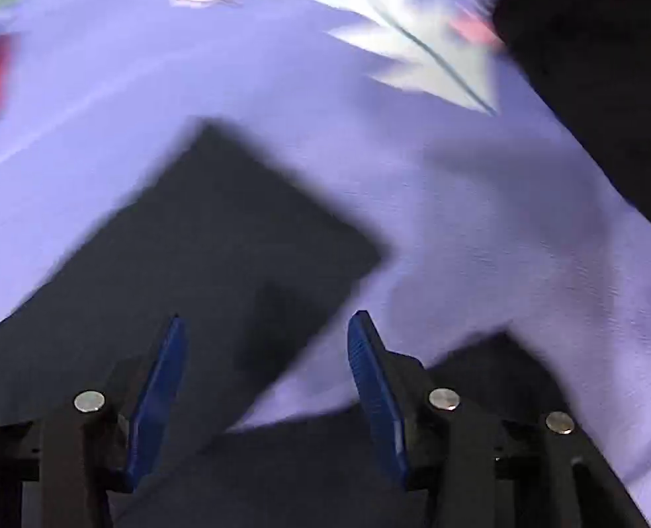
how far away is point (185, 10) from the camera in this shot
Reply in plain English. The camera sees point (185, 10) at a depth of 10.5 inches.
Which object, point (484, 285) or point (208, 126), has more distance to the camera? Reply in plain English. Of point (484, 285) and point (208, 126), the more distant from the viewpoint is point (208, 126).
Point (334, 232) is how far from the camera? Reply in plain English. The depth of point (334, 232) is 7.2 inches.
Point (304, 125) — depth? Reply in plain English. From the look of it, point (304, 125) is 8.4 inches from the camera.
